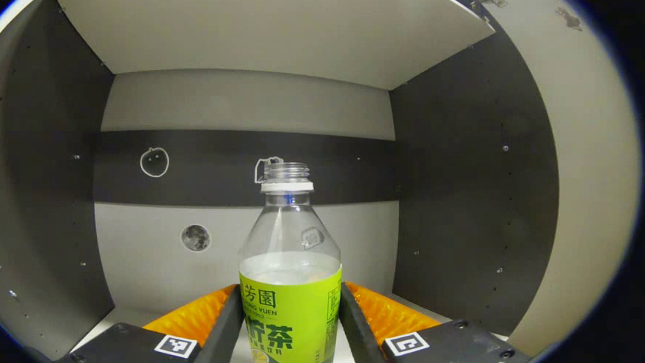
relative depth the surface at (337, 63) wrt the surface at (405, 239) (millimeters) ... -65
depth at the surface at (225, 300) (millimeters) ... 117
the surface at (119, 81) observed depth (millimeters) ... 238
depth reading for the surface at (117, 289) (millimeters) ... 220
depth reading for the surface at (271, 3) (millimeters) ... 175
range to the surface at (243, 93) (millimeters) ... 313
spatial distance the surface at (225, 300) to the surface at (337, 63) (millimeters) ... 362
